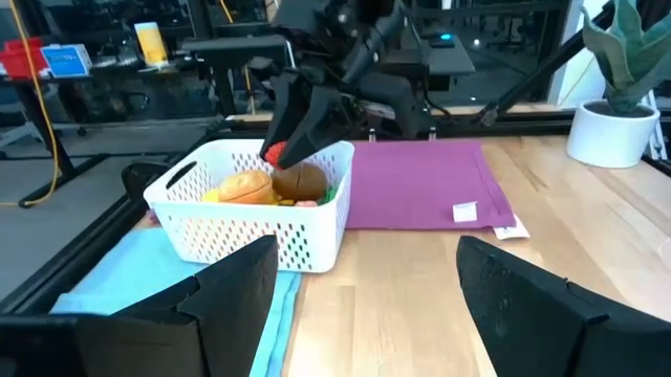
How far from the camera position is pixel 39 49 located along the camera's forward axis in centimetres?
172.0

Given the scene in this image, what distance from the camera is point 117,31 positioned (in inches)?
114.98

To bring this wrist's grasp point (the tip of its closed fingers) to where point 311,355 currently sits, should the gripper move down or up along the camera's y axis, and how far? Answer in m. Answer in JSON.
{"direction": "down", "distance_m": 0.108}

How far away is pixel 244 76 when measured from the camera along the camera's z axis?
2368mm

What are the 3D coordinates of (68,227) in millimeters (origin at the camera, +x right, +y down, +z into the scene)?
(-1463, 194, 1820)

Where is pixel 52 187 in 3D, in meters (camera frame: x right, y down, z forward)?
(-1.880, -0.026, 2.210)

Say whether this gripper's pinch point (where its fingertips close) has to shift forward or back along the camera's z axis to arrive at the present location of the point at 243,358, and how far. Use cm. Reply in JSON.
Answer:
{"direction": "back", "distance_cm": 3.0}

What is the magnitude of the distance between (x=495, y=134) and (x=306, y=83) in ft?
1.366

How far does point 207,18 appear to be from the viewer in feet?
3.157

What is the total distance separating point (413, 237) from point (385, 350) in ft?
0.473

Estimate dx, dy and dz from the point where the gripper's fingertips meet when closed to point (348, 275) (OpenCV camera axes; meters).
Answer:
(0.000, 0.063, 0.224)

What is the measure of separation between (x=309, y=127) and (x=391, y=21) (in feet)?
0.424

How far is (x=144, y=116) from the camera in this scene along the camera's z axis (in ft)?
11.198

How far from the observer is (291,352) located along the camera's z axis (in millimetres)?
265

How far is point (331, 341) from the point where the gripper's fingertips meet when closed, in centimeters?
19.1

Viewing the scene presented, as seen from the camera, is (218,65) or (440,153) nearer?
(440,153)

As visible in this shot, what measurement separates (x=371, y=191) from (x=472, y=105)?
1.062ft

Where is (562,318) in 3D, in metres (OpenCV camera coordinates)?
(0.042, 0.024, 0.063)

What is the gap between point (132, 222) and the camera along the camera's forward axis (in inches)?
16.88

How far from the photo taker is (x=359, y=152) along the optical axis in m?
0.565

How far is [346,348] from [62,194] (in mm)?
2603

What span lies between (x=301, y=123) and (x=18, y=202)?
2627 mm

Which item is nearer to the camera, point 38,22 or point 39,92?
point 39,92

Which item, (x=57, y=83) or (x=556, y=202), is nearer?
(x=556, y=202)

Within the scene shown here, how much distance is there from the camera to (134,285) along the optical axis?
0.335 meters

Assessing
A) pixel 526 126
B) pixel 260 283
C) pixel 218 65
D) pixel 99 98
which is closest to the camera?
pixel 260 283

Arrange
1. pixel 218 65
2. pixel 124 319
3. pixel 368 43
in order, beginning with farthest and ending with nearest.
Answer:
1. pixel 218 65
2. pixel 368 43
3. pixel 124 319
